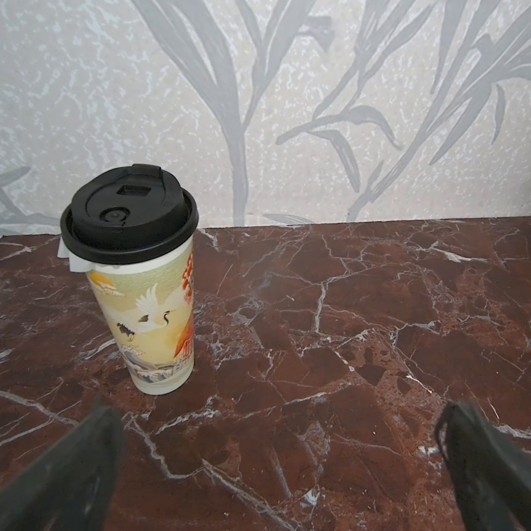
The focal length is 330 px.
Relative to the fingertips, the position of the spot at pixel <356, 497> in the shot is lower.
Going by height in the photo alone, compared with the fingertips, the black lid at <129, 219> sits higher.
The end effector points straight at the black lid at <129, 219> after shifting 9.8cm to the left and 0.2cm up.
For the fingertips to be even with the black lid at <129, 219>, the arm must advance 13.1cm.
